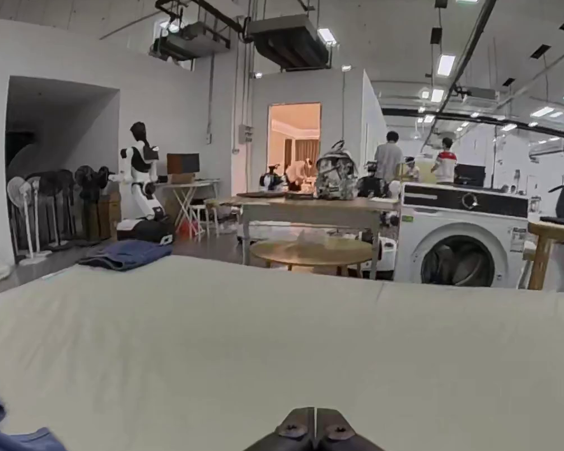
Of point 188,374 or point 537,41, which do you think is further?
point 537,41

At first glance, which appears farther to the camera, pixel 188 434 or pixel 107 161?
pixel 107 161

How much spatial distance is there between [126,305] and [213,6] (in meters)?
4.76

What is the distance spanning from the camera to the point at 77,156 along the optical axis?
4.97 metres

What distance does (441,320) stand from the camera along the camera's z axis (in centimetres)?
60.7

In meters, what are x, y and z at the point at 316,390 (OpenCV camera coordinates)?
(0.046, 0.231, 0.406)

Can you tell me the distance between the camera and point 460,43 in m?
7.12

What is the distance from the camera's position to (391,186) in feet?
8.94

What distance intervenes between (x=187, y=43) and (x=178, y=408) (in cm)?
625.2

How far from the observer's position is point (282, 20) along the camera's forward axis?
4.74 meters

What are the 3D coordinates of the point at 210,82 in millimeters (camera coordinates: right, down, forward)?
(-1477, -2938, 6090)

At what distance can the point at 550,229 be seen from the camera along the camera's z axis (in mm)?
1089

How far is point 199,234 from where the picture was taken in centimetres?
450.4

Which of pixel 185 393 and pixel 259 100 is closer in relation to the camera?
pixel 185 393

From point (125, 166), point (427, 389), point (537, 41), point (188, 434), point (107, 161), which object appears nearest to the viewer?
point (188, 434)

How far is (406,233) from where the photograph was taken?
1309mm

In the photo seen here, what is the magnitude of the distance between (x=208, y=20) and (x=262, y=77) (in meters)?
1.69

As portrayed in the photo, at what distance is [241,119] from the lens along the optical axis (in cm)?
632.5

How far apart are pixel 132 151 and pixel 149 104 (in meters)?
2.08

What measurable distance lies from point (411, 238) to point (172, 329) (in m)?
1.07

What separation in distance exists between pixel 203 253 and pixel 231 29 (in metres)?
4.74

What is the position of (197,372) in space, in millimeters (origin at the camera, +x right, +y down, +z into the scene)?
(-134, 222, 445)

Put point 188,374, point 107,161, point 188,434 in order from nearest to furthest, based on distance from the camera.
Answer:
point 188,434 < point 188,374 < point 107,161
